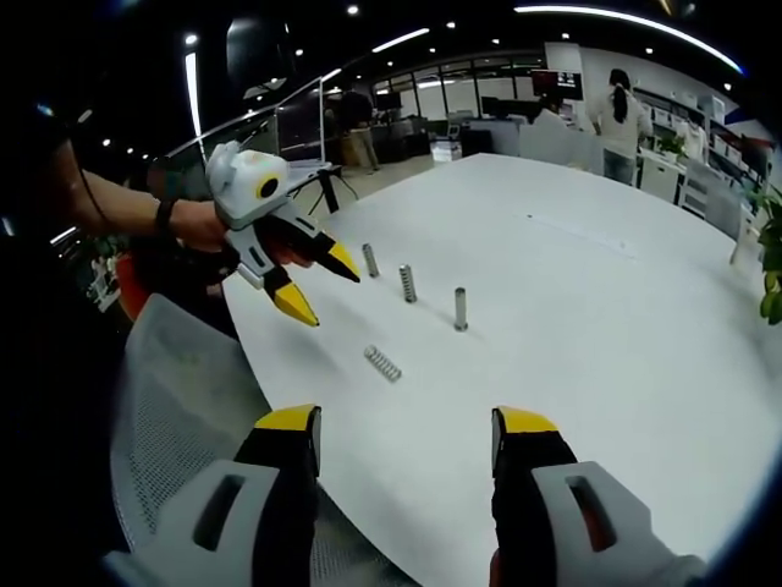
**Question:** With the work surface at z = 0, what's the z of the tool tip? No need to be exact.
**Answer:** I'd estimate 108 mm.

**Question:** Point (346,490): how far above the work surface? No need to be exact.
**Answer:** Its height is 0 mm.

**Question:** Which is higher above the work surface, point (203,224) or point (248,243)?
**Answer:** Point (203,224) is higher.

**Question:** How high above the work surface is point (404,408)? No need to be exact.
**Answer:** It's 0 mm up.

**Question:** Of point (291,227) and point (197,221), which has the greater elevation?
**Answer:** Point (197,221) is higher.

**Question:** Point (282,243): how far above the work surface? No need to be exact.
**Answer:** It's 136 mm up.

